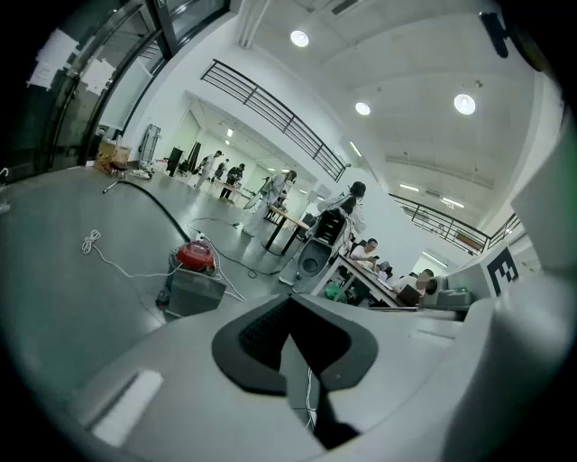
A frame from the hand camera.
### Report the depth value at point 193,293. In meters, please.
~0.60 metres.

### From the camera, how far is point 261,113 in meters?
~3.50 metres.

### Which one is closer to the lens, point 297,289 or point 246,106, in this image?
Point 297,289.

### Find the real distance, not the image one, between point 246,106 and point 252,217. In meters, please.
~3.57 metres.

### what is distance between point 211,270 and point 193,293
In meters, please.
~0.19 metres.

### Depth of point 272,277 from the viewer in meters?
~1.79 metres.

